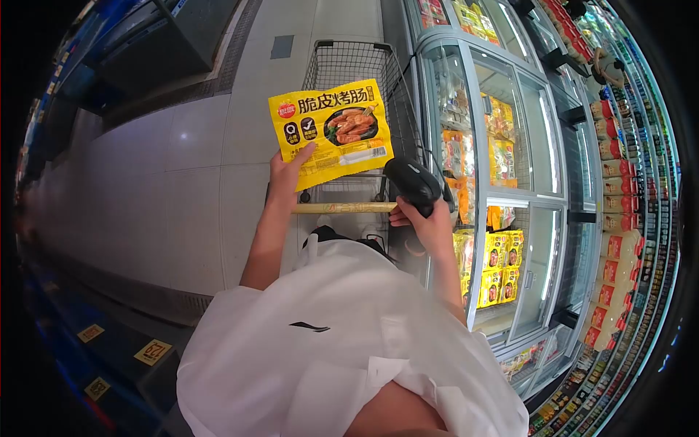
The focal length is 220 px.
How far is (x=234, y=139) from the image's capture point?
4.766 feet

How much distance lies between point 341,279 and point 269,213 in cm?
16.1

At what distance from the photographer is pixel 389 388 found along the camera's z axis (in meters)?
0.165

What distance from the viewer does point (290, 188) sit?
1.202 feet

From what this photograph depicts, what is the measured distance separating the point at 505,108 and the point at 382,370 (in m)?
1.593

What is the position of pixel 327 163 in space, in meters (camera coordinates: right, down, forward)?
(-0.051, -0.095, 0.389)

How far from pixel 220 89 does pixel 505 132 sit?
2199 millimetres

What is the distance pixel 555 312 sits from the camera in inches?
32.24

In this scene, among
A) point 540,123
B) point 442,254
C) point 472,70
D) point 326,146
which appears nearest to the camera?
point 442,254

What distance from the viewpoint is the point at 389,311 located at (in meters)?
0.291

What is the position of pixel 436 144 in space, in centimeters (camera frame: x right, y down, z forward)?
(34.2, -31.1, 88.0)

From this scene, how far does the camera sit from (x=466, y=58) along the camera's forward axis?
0.701 m

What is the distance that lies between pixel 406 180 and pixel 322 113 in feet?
0.619

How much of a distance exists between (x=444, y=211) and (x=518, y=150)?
130.7cm

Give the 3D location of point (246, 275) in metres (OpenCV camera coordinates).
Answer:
(-0.197, 0.106, 0.357)

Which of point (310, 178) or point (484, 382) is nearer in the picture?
point (484, 382)

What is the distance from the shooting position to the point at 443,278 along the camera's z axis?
0.330 metres

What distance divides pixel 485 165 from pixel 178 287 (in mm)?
2292

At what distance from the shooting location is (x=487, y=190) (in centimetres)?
73.0

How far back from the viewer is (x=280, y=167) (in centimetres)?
35.3

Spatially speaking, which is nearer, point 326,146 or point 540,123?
point 326,146

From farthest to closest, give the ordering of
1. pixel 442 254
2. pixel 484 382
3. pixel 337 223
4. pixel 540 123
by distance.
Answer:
pixel 337 223, pixel 540 123, pixel 442 254, pixel 484 382

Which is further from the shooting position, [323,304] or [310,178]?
[310,178]
